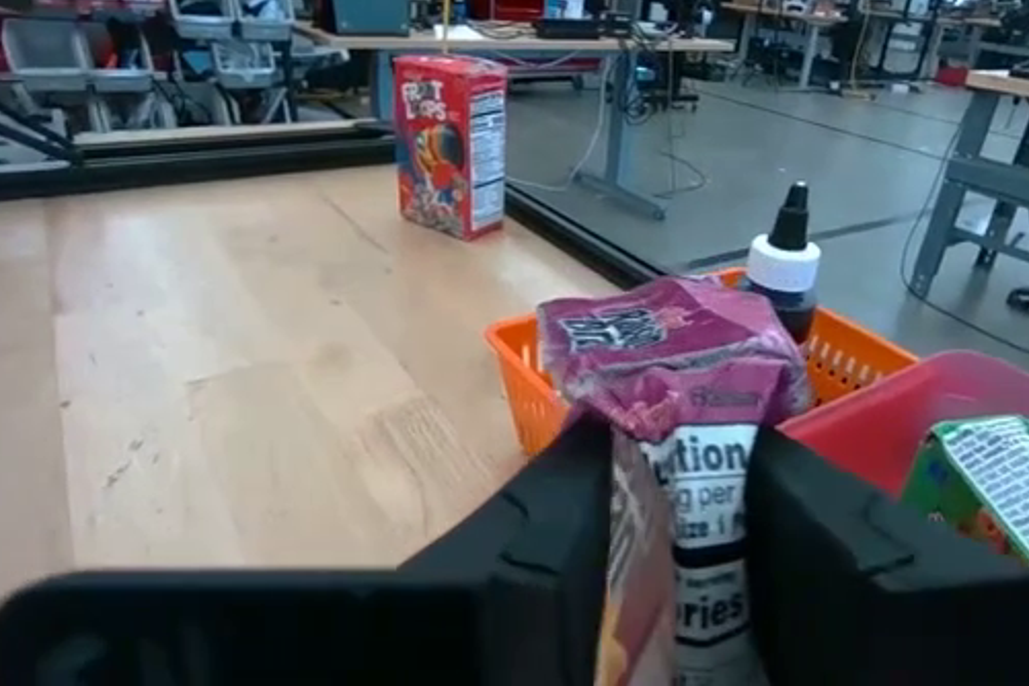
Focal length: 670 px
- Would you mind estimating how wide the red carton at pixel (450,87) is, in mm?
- 77 millimetres.
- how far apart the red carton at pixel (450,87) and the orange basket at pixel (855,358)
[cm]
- 31.1 centimetres.
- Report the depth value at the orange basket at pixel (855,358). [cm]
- 30.0 centimetres.
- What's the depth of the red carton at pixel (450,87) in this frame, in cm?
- 44.4 centimetres.
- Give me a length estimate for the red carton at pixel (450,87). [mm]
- 123 millimetres.
